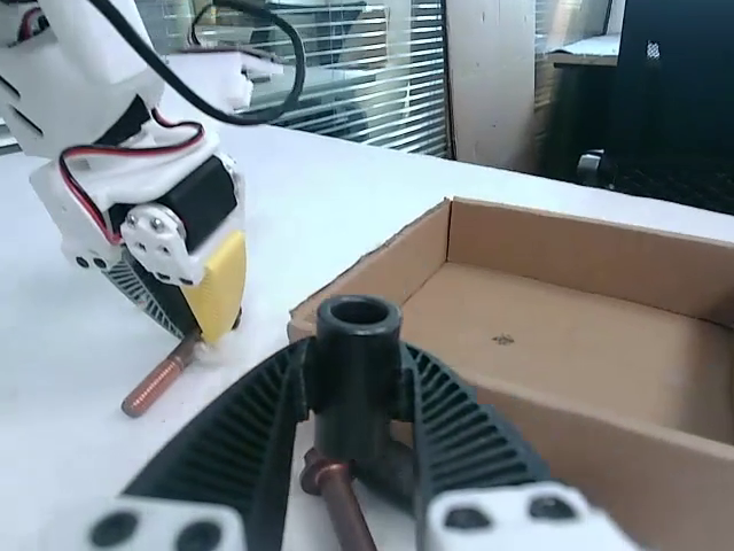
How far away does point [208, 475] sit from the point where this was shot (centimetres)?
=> About 8.3 centimetres.
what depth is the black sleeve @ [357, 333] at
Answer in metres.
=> About 0.112 metres.
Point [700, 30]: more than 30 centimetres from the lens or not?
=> Yes.
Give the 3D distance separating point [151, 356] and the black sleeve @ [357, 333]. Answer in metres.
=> About 0.167 metres.
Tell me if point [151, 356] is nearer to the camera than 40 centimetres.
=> Yes.
